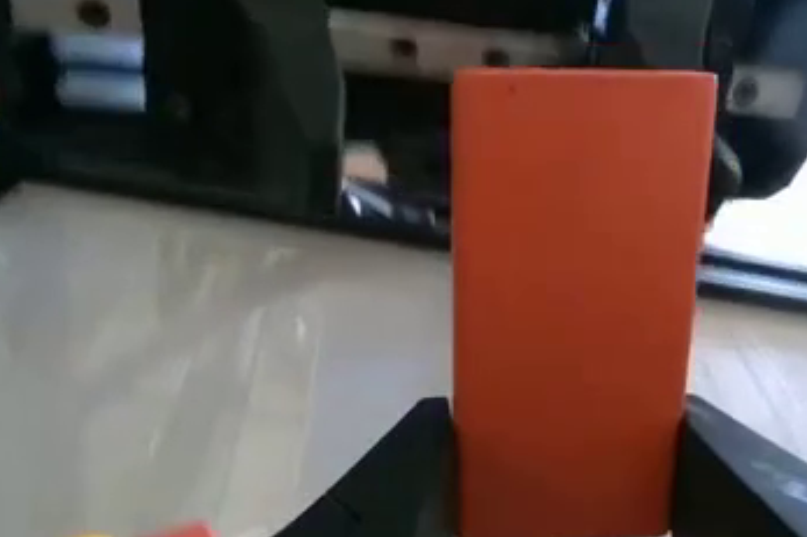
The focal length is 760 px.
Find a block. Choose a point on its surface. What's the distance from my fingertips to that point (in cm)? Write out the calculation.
Where the fingertips would meet: pixel (579, 438), depth ≈ 10.9 cm
Block: pixel (580, 140), depth ≈ 8.4 cm
Forward = object depth − fingertip depth = 8.4 − 10.9 = -2.5 cm
Right of the fingertips ≈ -0.2 cm
Down from the fingertips ≈ -3.7 cm
Straight-line distance = √(forward² + right² + down²) = √((-2.5)² + (-0.2)² + (-3.7)²) = 4.5 cm
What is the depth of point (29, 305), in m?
0.431
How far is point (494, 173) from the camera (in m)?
0.085
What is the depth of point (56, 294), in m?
0.445
